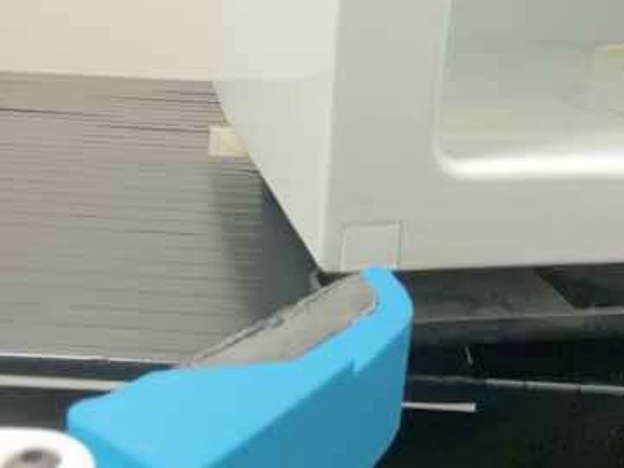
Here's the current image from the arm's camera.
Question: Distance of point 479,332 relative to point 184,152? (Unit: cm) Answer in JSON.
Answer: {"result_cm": 31.5}

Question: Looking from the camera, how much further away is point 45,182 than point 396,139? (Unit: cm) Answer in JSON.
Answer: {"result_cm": 21.7}

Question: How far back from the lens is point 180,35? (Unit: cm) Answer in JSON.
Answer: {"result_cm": 85.6}

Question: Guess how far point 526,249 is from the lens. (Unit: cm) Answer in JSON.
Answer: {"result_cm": 25.4}

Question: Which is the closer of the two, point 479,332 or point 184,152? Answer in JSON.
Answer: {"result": "point 479,332"}

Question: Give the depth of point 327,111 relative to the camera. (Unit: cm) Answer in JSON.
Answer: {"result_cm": 22.8}

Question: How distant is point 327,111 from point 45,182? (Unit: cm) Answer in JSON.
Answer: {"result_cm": 27.4}

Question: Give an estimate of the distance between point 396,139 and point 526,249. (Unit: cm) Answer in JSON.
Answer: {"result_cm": 5.8}

